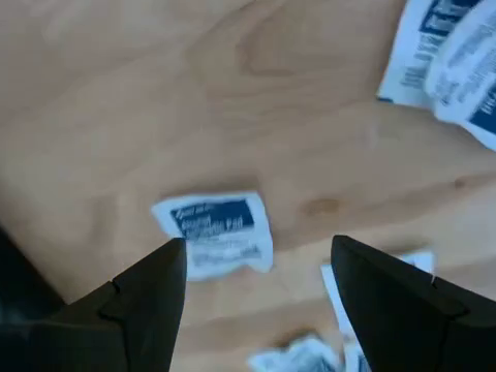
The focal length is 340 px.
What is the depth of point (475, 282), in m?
0.165
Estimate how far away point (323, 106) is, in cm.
13.0
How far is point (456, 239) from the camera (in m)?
0.154
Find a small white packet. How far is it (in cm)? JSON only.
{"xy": [309, 355], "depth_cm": 20.2}
